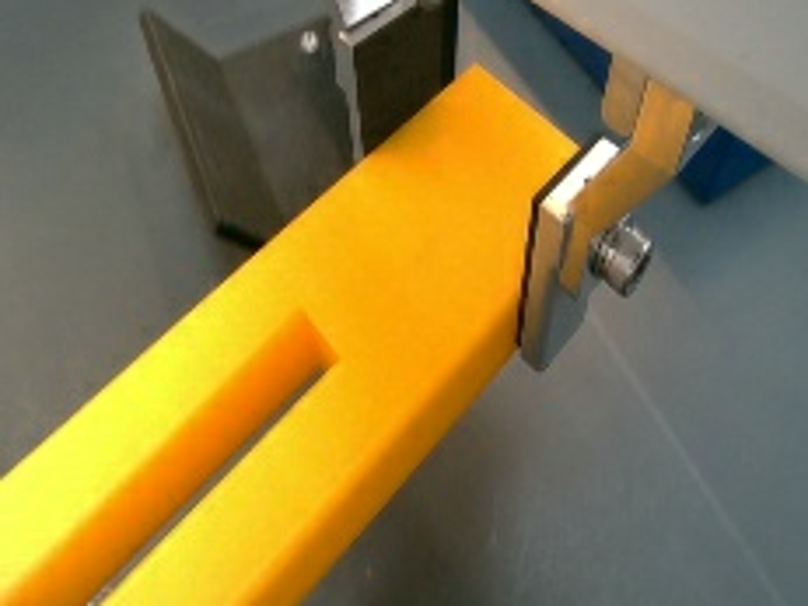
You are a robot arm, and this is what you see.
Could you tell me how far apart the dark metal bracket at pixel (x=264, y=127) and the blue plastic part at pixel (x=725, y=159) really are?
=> Approximately 215 mm.
